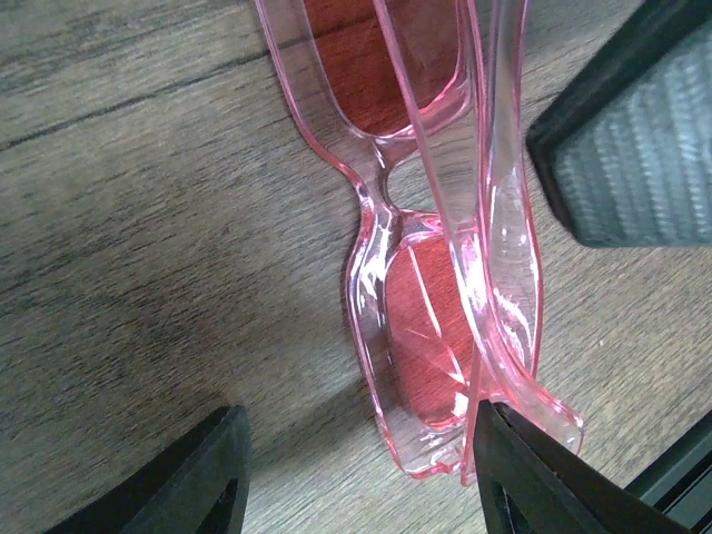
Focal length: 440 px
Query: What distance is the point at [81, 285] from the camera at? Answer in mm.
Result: Looks like 81 millimeters.
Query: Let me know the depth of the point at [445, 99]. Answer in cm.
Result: Approximately 10.3 centimeters.
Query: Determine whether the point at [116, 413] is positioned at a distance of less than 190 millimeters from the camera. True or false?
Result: True
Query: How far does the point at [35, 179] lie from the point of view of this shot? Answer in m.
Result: The point at [35, 179] sits about 0.075 meters away.
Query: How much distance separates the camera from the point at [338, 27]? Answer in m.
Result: It's about 0.091 meters away.
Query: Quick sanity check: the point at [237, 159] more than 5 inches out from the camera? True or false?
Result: False
